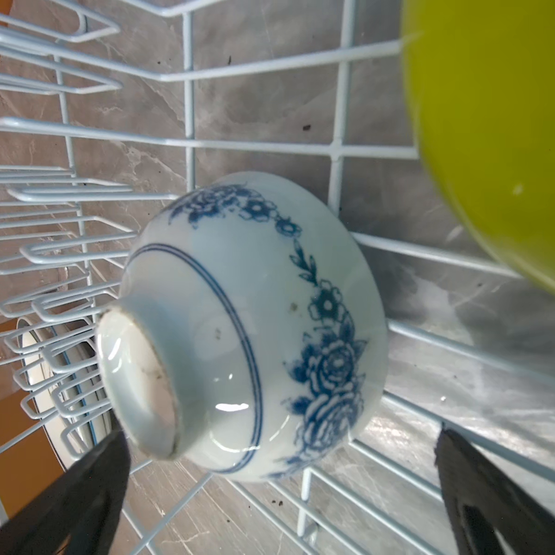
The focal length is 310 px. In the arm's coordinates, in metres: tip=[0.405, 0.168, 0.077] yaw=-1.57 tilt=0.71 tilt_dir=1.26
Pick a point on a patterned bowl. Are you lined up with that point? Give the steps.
Patterned bowl: pixel (244, 332)
Spot straight below the gripper: (277, 447)
Offset right in the image ≈ -0.006 m
Offset up in the image ≈ 0.036 m
Image right, in the arm's axes = (cos(yaw), sin(yaw)) = (cos(-1.57), sin(-1.57)) = (0.001, -1.000)
Image up, in the arm's axes = (-sin(yaw), cos(yaw)) = (1.000, 0.001)
Move = offset right × image right + offset up × image up = -0.006 × (0.001, -1.000) + 0.036 × (1.000, 0.001) = (0.036, 0.006) m
New position = tip + move = (0.405, 0.168) + (0.036, 0.006) = (0.441, 0.174) m
Length of the move = √(0.036² + 0.006²) = 0.036 m
Lined up (within 0.02 m)? 0.036 ≥ 0.02, so no
